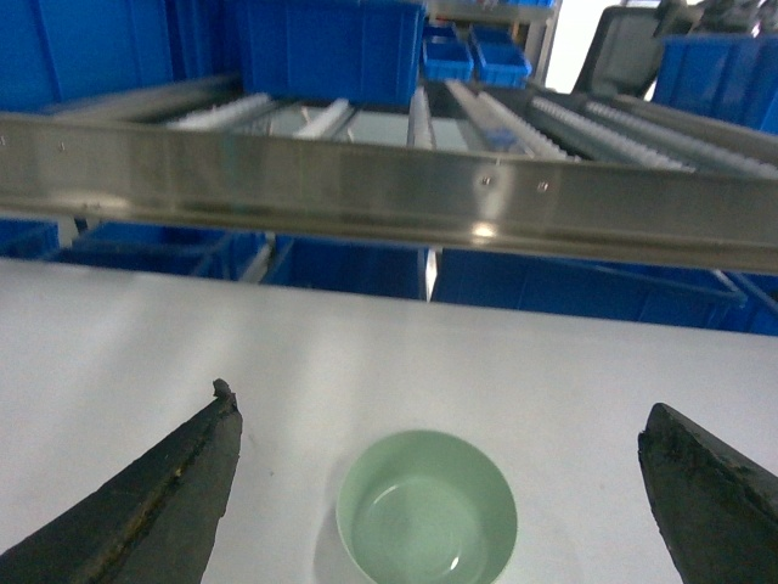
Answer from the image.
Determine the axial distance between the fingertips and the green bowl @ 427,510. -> 6.3 in
